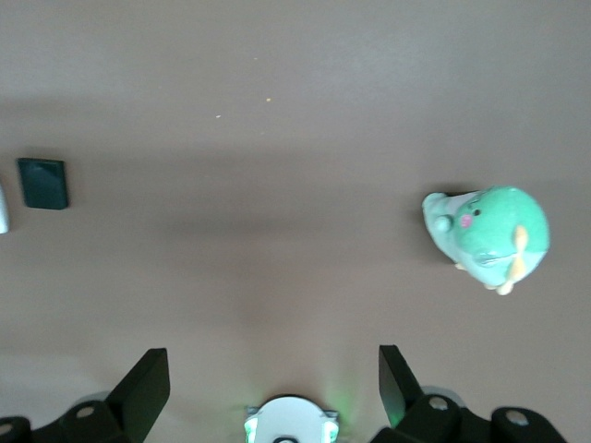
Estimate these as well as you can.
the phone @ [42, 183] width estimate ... 0.075 meters
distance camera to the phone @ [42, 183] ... 0.587 meters
